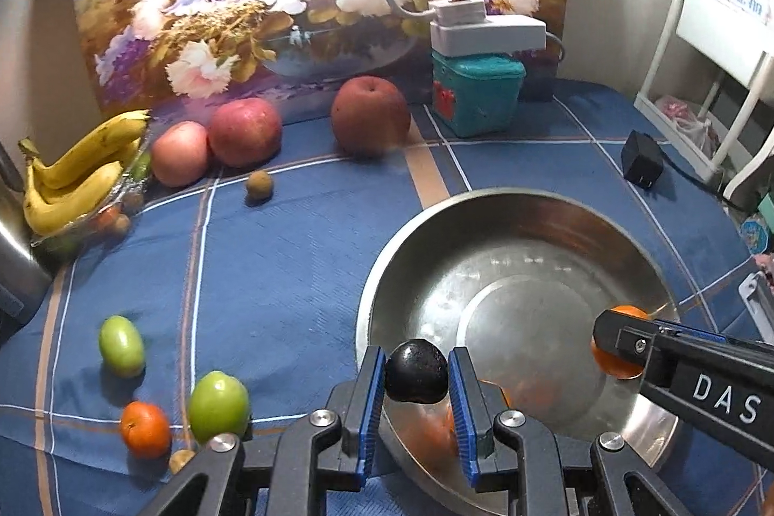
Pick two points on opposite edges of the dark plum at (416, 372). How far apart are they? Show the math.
Physical span ≈ 2.6 cm
Endpoints: (415, 403), (419, 338)
Apparent span = √((419 - 415)² + (403 - 338)²) = 65 px
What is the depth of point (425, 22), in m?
0.283
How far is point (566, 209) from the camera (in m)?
0.236
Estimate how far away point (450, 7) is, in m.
0.224
